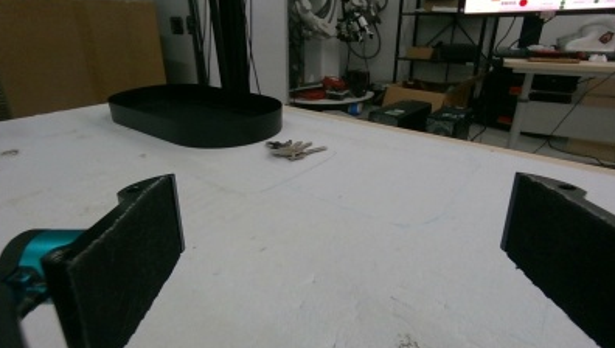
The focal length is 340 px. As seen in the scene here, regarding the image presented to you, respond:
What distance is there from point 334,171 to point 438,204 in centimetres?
10.0

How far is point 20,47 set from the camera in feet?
5.095

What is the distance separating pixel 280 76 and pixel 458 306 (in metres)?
2.497

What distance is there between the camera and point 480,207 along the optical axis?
0.854ft

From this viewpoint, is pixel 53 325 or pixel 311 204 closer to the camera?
pixel 53 325

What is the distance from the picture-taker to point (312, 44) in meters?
3.068

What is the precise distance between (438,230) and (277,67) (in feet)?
7.898

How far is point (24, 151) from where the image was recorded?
37.7 cm

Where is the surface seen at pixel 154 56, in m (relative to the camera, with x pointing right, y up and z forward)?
(-0.891, 0.684, 1.948)

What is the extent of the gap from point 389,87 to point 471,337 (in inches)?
103.86

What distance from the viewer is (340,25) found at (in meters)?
2.935

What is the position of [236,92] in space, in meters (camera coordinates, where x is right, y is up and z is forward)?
(-0.109, 0.126, 0.521)

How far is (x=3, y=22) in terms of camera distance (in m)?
1.502

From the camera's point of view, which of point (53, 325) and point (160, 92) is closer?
point (53, 325)

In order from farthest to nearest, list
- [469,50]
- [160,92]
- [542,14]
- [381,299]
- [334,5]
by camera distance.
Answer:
1. [334,5]
2. [469,50]
3. [542,14]
4. [160,92]
5. [381,299]

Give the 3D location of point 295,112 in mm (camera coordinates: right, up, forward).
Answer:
(-18, 96, 527)

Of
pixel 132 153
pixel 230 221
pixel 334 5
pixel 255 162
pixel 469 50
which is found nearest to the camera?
pixel 230 221

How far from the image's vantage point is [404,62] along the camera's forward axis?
10.822ft

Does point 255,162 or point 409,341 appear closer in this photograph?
point 409,341

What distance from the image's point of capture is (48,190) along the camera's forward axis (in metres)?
0.291

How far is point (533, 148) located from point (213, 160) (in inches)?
91.91

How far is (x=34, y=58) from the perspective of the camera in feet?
5.203

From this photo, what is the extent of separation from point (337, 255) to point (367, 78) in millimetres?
3318
